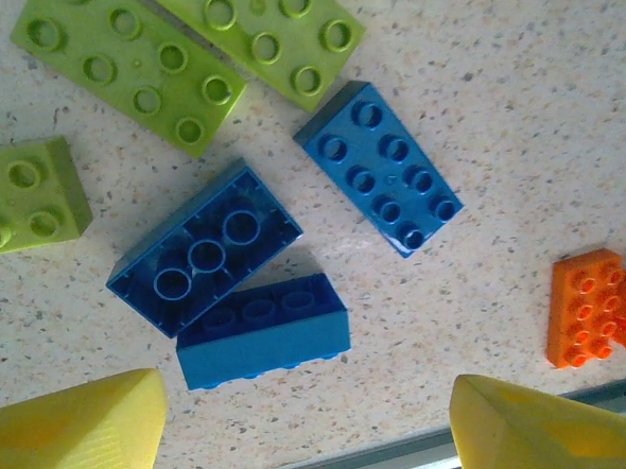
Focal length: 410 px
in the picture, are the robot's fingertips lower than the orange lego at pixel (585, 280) Yes.
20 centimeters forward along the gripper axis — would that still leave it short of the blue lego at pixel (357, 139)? no
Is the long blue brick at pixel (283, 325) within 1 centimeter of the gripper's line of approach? no
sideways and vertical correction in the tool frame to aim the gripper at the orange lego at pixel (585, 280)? Go 13.9 centimeters right and 3.7 centimeters down.
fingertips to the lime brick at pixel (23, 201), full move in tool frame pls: It's 8.8 centimeters left, 2.7 centimeters up and 5.0 centimeters forward in the gripper's frame.
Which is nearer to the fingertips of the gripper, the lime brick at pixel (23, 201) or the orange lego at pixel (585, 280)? That would be the lime brick.
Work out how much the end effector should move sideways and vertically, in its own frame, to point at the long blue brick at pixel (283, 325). You'd move 0.9 centimeters left and 2.3 centimeters down.
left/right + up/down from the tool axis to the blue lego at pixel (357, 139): Move 1.7 centimeters right and 3.9 centimeters up.
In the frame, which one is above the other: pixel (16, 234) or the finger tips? Pixel (16, 234) appears above the finger tips in the frame.
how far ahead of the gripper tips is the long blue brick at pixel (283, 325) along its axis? Looks like 5.4 centimeters.
